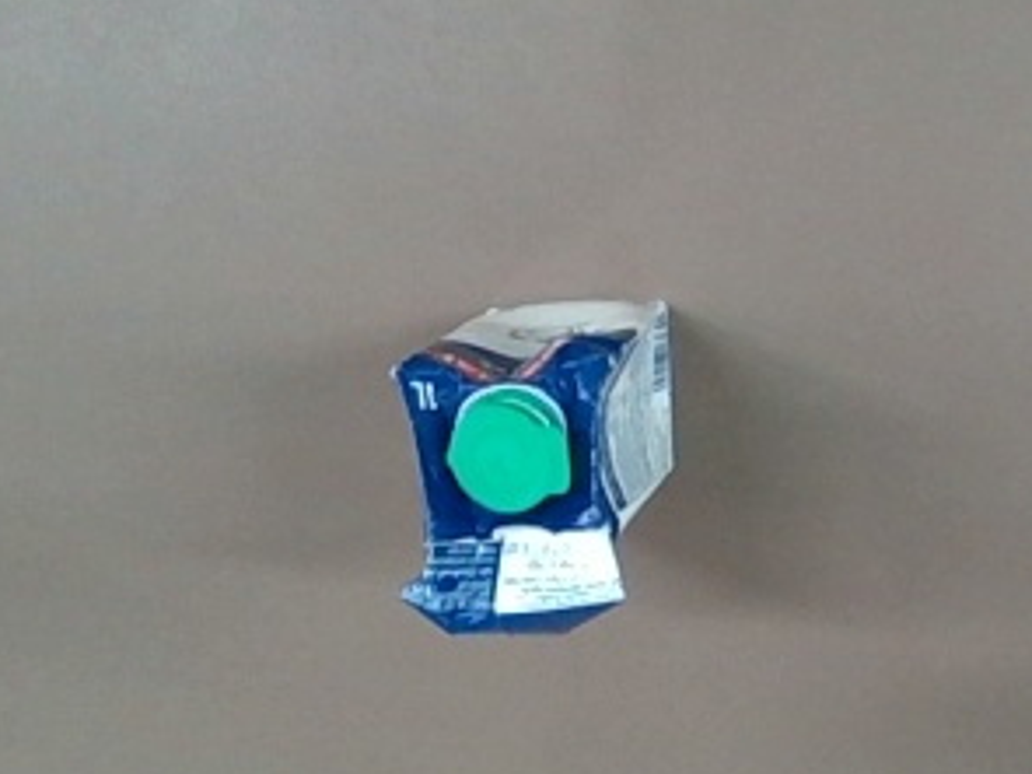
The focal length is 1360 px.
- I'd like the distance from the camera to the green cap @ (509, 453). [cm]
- It's about 36.2 centimetres away.
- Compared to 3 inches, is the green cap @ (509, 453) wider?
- nope
